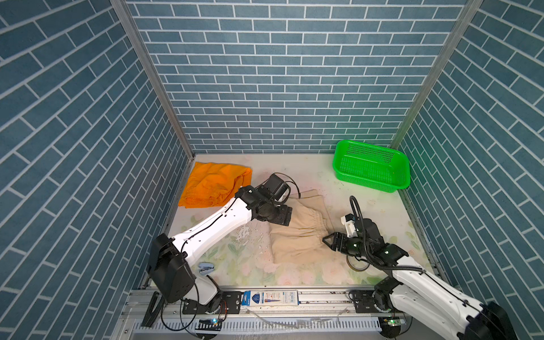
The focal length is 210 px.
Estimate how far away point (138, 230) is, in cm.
81.5
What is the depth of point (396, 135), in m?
1.17
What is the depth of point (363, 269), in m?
0.82
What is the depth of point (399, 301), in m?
0.61
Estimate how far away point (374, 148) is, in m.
1.18
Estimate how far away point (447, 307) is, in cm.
45.9
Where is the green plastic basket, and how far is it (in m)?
(377, 168), 1.180 m
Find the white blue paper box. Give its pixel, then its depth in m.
(249, 298), 0.753 m
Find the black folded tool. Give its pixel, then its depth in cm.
(150, 317), 70.4 cm
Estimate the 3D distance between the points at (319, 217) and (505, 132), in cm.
67.0
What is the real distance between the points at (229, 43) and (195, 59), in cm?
16.8
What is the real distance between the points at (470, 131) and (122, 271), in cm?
133.0
